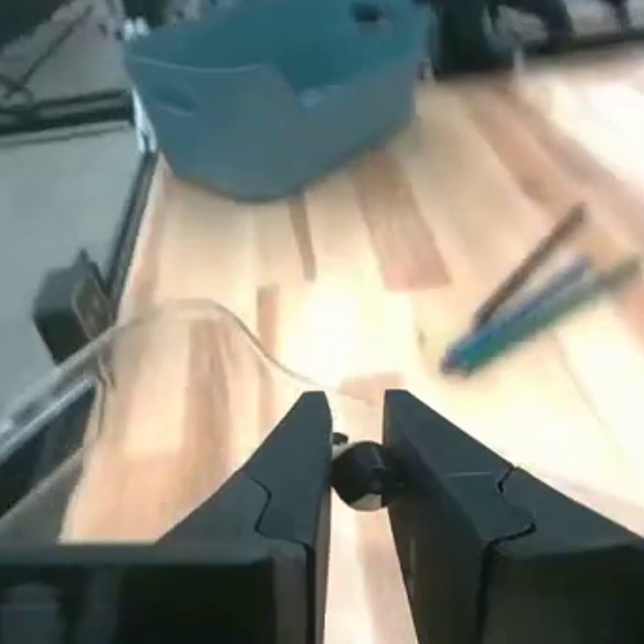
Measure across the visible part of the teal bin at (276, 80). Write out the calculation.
Actual span ≈ 26.5 cm
Opposite edges: (156, 135), (425, 39)
Apparent span = √((425 - 156)² + (135 - 39)²) = 286 px
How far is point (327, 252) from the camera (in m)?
0.474
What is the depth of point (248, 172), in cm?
50.1
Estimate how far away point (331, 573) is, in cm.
26.7
